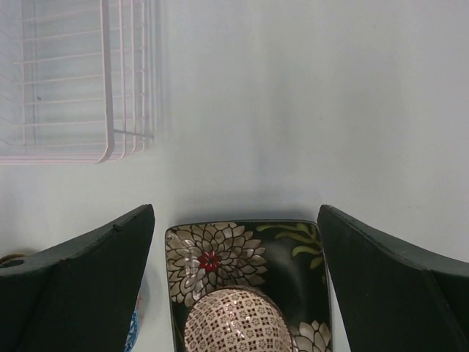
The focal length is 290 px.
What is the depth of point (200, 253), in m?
0.354
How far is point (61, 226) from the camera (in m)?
0.422
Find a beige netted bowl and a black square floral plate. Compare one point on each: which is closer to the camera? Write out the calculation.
Beige netted bowl: at (235, 319), depth ~ 27.7 cm
Black square floral plate: at (274, 257), depth ~ 33.2 cm
Compare the depths: 27.7 < 33.2
Closer to the camera: beige netted bowl
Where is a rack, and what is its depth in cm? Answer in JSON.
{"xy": [74, 55], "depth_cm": 40.0}
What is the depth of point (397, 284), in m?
0.076
